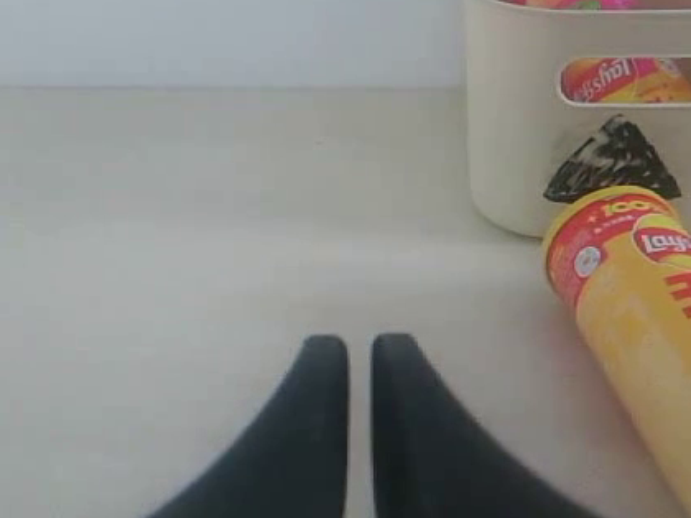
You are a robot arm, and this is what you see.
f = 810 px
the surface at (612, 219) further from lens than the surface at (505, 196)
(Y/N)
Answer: N
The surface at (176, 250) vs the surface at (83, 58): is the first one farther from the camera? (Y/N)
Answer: N
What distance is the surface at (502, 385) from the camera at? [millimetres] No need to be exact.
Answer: Around 372 mm
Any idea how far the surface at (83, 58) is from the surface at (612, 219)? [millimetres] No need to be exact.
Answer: Around 491 mm
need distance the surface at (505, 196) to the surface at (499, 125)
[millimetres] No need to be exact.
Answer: Around 43 mm
